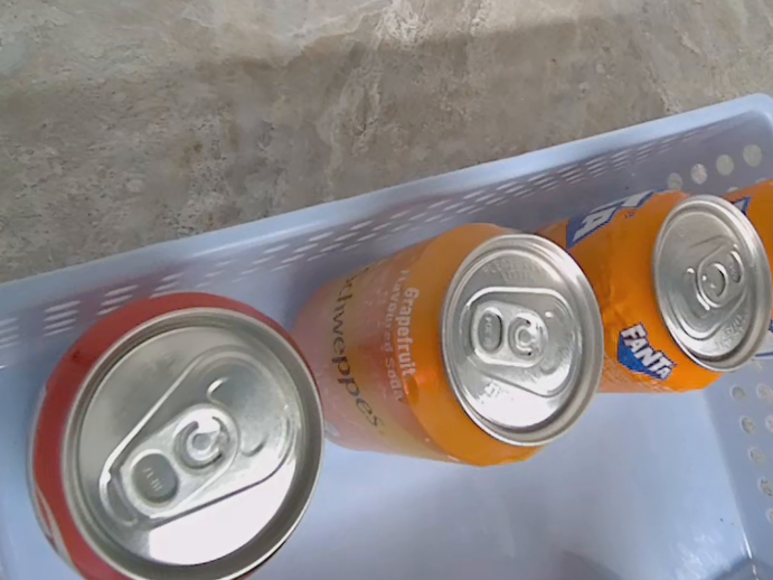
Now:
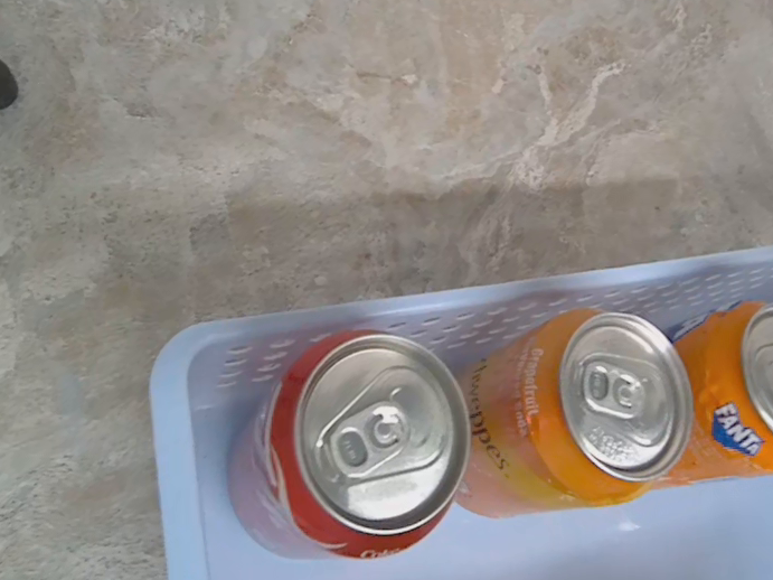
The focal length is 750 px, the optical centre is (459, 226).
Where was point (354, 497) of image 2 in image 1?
[162, 541]
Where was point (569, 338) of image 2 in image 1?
[453, 274]
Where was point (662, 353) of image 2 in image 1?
[568, 278]
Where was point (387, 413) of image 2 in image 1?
[204, 419]
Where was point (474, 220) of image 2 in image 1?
[335, 89]
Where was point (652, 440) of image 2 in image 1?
[553, 388]
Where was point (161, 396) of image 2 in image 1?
out of view
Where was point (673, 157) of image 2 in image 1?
out of view
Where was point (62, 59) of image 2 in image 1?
out of view
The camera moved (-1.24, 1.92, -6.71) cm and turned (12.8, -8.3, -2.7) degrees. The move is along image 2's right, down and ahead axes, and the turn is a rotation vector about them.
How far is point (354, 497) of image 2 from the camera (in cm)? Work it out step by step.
In image 1: (162, 541)
Lens distortion: small, but non-square pixels can throw off triangulation
Estimated depth ≈ 20.9 cm
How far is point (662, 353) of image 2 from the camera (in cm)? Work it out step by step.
In image 1: (568, 278)
Lens distortion: small, but non-square pixels can throw off triangulation
Estimated depth ≈ 26.4 cm
